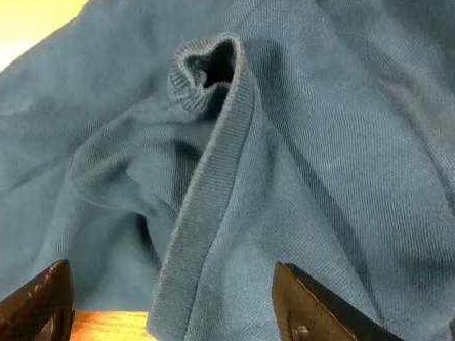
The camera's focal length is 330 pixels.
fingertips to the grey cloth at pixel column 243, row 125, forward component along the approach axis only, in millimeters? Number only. 78
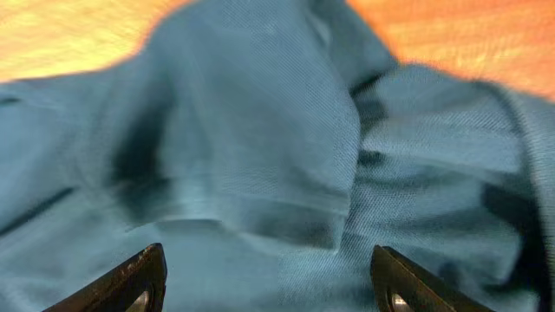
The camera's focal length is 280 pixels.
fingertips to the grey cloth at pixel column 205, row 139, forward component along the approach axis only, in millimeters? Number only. 93
